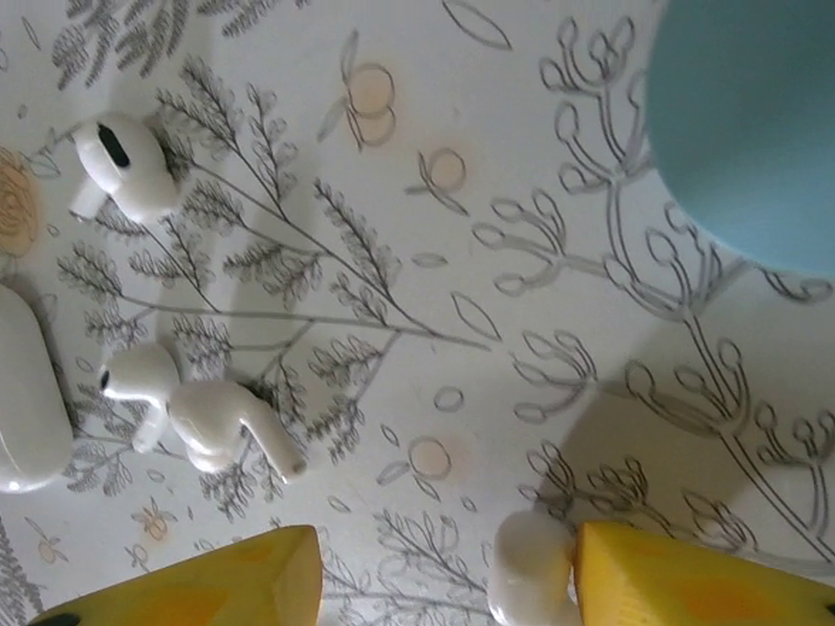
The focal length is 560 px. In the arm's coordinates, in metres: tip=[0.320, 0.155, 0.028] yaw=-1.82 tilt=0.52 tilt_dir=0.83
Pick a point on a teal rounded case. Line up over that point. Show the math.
Teal rounded case: pixel (778, 127)
Going straight down, the gripper lands at: (485, 507)
Offset right in the image ≈ 0.042 m
Offset up in the image ≈ 0.063 m
Image right, in the arm's axes = (cos(yaw), sin(yaw)) = (cos(-1.82), sin(-1.82)) = (-0.247, -0.969)
Image up, in the arm's axes = (-sin(yaw), cos(yaw)) = (0.969, -0.247)
Move = offset right × image right + offset up × image up = 0.042 × (-0.247, -0.969) + 0.063 × (0.969, -0.247) = (0.051, -0.056) m
Goal = tip + move = (0.320, 0.155) + (0.051, -0.056) = (0.371, 0.099) m
Length of the move = √(0.051² + (-0.056)²) = 0.076 m
Lined up to begin with (within 0.02 m)? 0.076 ≥ 0.02, so no
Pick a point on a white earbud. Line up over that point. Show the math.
White earbud: pixel (528, 584)
Going straight down, the gripper lands at: (485, 507)
Offset right in the image ≈ 0.013 m
Offset up in the image ≈ -0.005 m
Image right, in the arm's axes = (cos(yaw), sin(yaw)) = (cos(-1.82), sin(-1.82)) = (-0.247, -0.969)
Image up, in the arm's axes = (-sin(yaw), cos(yaw)) = (0.969, -0.247)
Move = offset right × image right + offset up × image up = 0.013 × (-0.247, -0.969) + (-0.005) × (0.969, -0.247) = (-0.008, -0.011) m
Goal = tip + move = (0.320, 0.155) + (-0.008, -0.011) = (0.312, 0.144) m
Length of the move = √((-0.008)² + (-0.011)²) = 0.014 m
Lined up to begin with (within 0.02 m)? 0.014 < 0.02, so yes
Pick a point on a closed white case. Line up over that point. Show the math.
Closed white case: pixel (14, 391)
Going straight down, the gripper lands at: (485, 507)
Offset right in the image ≈ -0.127 m
Offset up in the image ≈ 0.014 m
Image right, in the arm's axes = (cos(yaw), sin(yaw)) = (cos(-1.82), sin(-1.82)) = (-0.247, -0.969)
Image up, in the arm's axes = (-sin(yaw), cos(yaw)) = (0.969, -0.247)
Move = offset right × image right + offset up × image up = -0.127 × (-0.247, -0.969) + 0.014 × (0.969, -0.247) = (0.045, 0.120) m
Goal = tip + move = (0.320, 0.155) + (0.045, 0.120) = (0.365, 0.275) m
Length of the move = √(0.045² + 0.120²) = 0.128 m
Lined up to begin with (within 0.02 m)? 0.128 ≥ 0.02, so no
